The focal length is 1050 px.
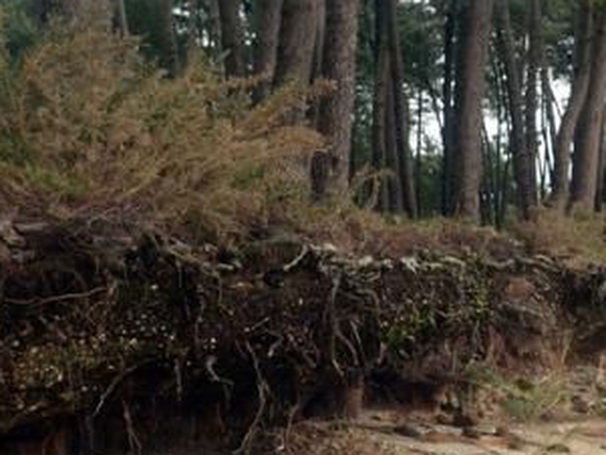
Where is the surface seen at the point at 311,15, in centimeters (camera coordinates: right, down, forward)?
(7, -147, 744)

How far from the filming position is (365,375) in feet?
18.6

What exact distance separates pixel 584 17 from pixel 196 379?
1128cm

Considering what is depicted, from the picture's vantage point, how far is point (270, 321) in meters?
4.70

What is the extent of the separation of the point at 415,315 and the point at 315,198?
1393mm

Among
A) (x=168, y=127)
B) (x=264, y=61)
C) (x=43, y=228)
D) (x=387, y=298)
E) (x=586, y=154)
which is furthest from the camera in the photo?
(x=586, y=154)

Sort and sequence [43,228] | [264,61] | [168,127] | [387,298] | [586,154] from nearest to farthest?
[43,228]
[168,127]
[387,298]
[264,61]
[586,154]

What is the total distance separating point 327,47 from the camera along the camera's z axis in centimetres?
814

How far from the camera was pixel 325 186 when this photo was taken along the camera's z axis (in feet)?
24.3

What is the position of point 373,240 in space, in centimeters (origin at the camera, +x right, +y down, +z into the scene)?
(37, 7, 547)

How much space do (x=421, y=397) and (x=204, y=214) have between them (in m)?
2.65

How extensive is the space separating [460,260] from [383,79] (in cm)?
896

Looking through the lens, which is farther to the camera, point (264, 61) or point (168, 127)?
point (264, 61)

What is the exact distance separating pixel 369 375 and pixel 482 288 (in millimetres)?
843

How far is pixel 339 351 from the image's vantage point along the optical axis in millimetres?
5131

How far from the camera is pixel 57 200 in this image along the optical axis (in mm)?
3961

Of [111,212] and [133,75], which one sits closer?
[111,212]

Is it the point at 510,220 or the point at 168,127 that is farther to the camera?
the point at 510,220

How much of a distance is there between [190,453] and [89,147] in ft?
5.16

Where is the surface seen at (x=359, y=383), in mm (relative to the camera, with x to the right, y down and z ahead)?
(309, 840, 5697)

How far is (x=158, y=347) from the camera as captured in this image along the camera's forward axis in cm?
441

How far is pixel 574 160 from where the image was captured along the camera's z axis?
42.1 feet

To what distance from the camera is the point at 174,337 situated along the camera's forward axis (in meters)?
4.45
